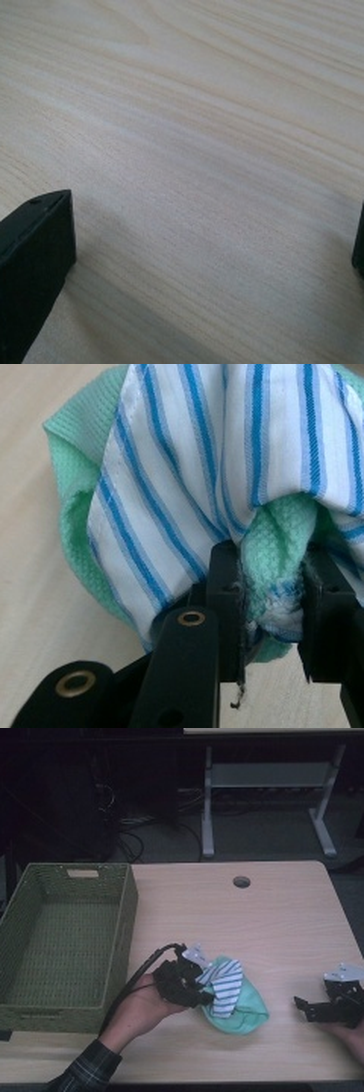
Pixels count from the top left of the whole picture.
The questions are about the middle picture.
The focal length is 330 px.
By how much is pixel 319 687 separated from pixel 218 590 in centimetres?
11.9

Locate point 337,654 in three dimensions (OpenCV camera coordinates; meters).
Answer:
(0.037, 0.026, 0.074)

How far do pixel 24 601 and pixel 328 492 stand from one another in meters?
0.155

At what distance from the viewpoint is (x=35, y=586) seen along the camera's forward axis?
6.95 inches

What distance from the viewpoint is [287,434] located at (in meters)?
0.072

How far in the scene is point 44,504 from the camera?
0.623 ft

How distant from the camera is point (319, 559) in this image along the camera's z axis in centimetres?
8.6

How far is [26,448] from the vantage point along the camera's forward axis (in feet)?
0.658

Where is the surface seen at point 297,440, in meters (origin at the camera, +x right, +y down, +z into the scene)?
(0.026, -0.024, 0.072)

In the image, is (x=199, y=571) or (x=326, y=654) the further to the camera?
(x=199, y=571)

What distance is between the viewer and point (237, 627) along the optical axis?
3.00 inches

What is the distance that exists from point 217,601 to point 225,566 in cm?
1.3

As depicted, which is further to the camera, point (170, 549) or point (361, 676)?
point (170, 549)

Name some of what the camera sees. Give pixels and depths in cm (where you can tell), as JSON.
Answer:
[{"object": "striped cloth", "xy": [218, 455]}, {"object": "green cloth", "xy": [281, 535], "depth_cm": 8.5}]

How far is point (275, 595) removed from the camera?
85 millimetres

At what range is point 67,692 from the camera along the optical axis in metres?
0.059

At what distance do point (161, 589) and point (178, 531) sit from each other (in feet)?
0.056

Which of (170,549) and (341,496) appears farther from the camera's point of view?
(170,549)
